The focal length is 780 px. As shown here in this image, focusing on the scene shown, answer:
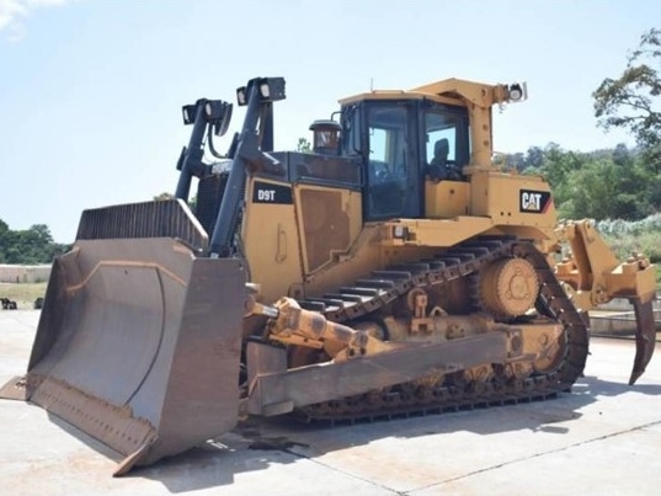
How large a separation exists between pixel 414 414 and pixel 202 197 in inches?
127

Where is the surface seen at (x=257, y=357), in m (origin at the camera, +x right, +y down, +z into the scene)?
(-0.62, 0.93, 6.63)

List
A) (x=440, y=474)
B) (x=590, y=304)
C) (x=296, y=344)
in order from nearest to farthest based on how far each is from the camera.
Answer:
(x=440, y=474), (x=296, y=344), (x=590, y=304)

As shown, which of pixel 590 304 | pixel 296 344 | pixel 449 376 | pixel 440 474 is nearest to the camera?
pixel 440 474

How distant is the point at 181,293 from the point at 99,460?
146 cm

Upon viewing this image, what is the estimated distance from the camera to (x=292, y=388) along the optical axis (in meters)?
6.72

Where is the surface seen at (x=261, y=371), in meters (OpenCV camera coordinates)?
(-0.58, 1.04, 6.62)

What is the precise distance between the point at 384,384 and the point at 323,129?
2936 millimetres

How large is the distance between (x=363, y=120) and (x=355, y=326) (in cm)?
233

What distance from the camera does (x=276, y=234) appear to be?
789 cm

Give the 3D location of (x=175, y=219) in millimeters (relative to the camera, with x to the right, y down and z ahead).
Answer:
(-1288, -235, 6512)

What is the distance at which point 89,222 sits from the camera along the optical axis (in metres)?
8.26

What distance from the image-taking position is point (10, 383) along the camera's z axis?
369 inches

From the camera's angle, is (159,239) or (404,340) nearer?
(159,239)

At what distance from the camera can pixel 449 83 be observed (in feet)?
28.9

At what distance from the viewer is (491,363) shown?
27.3 ft

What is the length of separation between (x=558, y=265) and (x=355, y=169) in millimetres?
3695

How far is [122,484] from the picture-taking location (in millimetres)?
5441

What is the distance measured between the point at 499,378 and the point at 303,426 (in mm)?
2509

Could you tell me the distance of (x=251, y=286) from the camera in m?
6.26

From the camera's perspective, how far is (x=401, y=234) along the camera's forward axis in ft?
26.0

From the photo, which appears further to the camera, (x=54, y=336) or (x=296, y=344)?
(x=54, y=336)

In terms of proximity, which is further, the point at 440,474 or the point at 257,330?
the point at 257,330
